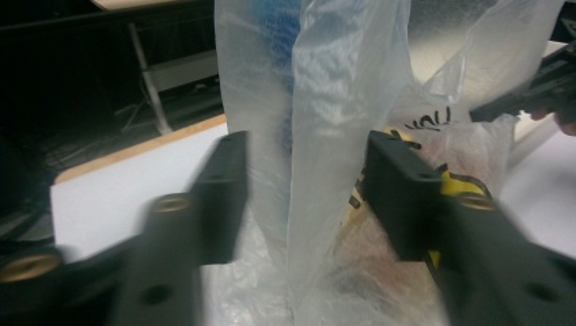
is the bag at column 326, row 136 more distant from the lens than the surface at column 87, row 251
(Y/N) N
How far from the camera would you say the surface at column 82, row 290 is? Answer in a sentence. In camera coordinates, the surface at column 82, row 290 has a depth of 0.061m.
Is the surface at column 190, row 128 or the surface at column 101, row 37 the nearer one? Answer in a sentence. In the depth comparison of the surface at column 190, row 128 and the surface at column 101, row 37, the closer one is the surface at column 190, row 128.
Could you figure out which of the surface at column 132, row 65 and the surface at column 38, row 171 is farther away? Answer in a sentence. Between the surface at column 132, row 65 and the surface at column 38, row 171, the one lying at greater depth is the surface at column 132, row 65.
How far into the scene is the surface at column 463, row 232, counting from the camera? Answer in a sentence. The image puts the surface at column 463, row 232 at a depth of 0.063m.
